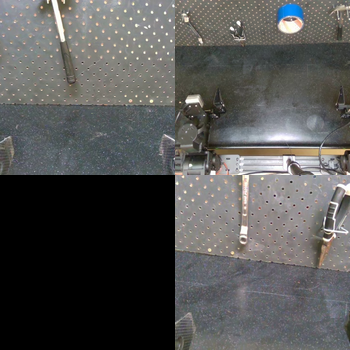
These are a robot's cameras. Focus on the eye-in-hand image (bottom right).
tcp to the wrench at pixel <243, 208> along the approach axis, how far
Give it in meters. About 0.235 metres.
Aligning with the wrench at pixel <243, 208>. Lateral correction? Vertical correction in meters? Move 0.057 metres to the left and 0.033 metres up to align with the wrench at pixel <243, 208>.
